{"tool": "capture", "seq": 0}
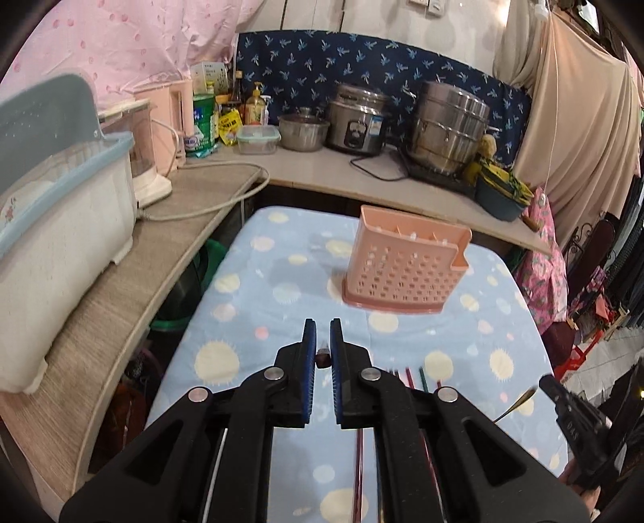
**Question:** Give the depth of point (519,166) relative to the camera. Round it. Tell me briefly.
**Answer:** The camera is separated from point (519,166) by 33 in.

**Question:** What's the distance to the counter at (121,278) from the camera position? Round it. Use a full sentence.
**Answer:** The camera sees the counter at (121,278) at a depth of 11 in.

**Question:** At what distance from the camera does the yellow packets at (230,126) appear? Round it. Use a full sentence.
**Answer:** The distance between the camera and the yellow packets at (230,126) comes out to 32 in.

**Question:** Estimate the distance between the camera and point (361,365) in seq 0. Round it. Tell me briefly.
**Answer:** The depth of point (361,365) in seq 0 is 3 in.

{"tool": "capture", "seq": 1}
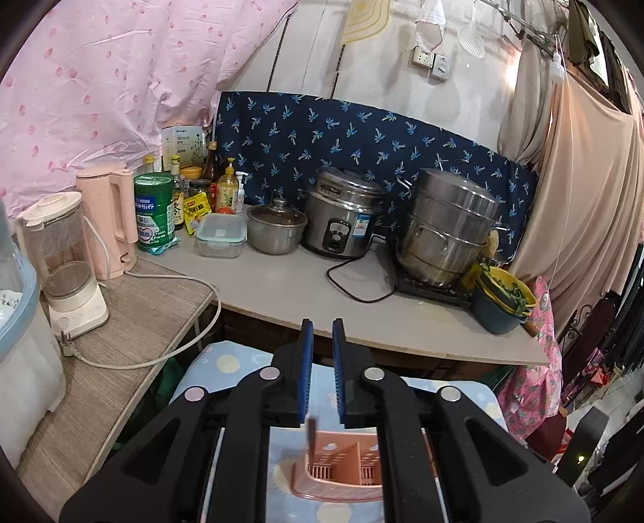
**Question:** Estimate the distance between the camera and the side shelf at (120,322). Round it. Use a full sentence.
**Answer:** The range from the camera to the side shelf at (120,322) is 13 in.

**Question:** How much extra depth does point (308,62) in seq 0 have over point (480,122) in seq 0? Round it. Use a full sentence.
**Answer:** The front-to-back separation from point (480,122) in seq 0 back to point (308,62) in seq 0 is 9 in.

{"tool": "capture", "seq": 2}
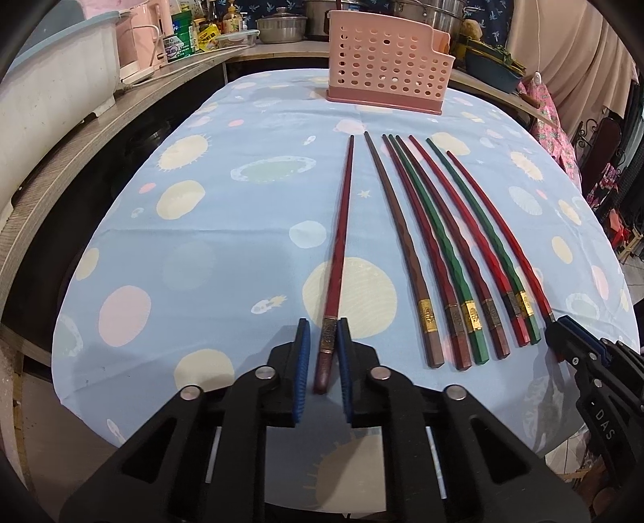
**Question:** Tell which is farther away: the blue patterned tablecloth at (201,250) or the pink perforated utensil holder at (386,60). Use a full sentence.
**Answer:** Out of the blue patterned tablecloth at (201,250) and the pink perforated utensil holder at (386,60), the one further from the camera is the pink perforated utensil holder.

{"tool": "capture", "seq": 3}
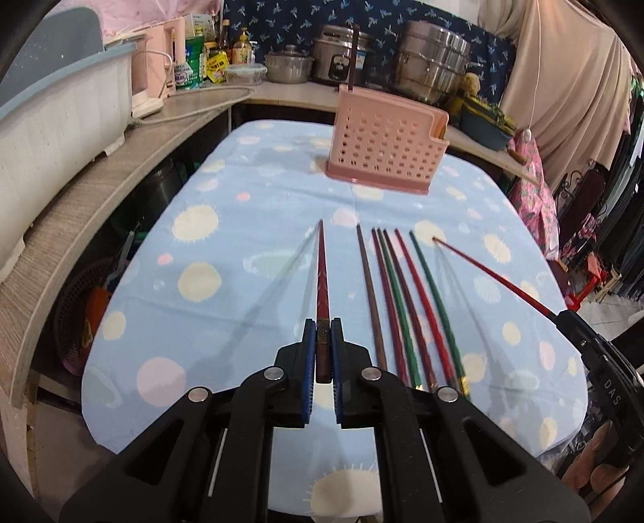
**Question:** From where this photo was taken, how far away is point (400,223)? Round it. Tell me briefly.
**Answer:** The camera is separated from point (400,223) by 13 in.

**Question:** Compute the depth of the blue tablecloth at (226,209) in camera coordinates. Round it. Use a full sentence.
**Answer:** Measured from the camera, the blue tablecloth at (226,209) is 12 in away.

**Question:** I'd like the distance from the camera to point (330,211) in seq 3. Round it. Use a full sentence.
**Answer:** The range from the camera to point (330,211) in seq 3 is 13 in.

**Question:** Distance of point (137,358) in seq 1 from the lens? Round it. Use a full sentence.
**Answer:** The range from the camera to point (137,358) in seq 1 is 11 in.

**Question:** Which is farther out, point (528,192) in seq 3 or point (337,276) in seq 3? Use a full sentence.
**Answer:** Comparing point (528,192) in seq 3 with point (337,276) in seq 3, the object at greater depth is point (528,192) in seq 3.

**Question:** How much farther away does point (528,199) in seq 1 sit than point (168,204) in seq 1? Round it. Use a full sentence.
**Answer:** Seen from the camera, point (528,199) in seq 1 lies further off than point (168,204) in seq 1 by about 9 in.

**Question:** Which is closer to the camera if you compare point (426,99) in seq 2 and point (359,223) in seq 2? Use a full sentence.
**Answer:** Of point (426,99) in seq 2 and point (359,223) in seq 2, the one in front from the camera's view is point (359,223) in seq 2.

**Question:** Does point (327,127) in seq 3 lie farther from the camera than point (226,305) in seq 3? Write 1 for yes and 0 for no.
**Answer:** 1

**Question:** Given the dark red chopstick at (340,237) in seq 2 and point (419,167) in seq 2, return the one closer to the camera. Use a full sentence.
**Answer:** Between the dark red chopstick at (340,237) in seq 2 and point (419,167) in seq 2, the one more in the foreground is the dark red chopstick at (340,237) in seq 2.

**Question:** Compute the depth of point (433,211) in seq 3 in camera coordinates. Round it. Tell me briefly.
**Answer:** The depth of point (433,211) in seq 3 is 14 in.

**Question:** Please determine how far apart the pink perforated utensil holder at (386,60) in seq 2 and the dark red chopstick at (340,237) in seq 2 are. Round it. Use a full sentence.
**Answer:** Taking depth into account, the pink perforated utensil holder at (386,60) in seq 2 and the dark red chopstick at (340,237) in seq 2 are 11 in apart.

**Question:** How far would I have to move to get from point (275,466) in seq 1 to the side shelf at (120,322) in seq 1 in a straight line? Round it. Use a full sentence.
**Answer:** The direct distance between point (275,466) in seq 1 and the side shelf at (120,322) in seq 1 works out to 14 in.

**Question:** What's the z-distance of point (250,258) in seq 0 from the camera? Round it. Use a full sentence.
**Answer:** Looking through the camera, point (250,258) in seq 0 is about 17 in away.

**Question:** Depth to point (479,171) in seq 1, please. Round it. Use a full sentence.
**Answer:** The photo places point (479,171) in seq 1 at a depth of 33 in.

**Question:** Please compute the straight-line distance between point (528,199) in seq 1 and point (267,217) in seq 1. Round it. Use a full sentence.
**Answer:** Point (528,199) in seq 1 and point (267,217) in seq 1 are 43 in apart.

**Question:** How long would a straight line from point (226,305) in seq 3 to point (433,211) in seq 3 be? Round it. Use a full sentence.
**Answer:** The straight-line distance between point (226,305) in seq 3 and point (433,211) in seq 3 is 13 in.

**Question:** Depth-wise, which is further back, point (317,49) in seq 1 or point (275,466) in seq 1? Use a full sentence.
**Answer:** Between point (317,49) in seq 1 and point (275,466) in seq 1, the more distant from the lens is point (317,49) in seq 1.

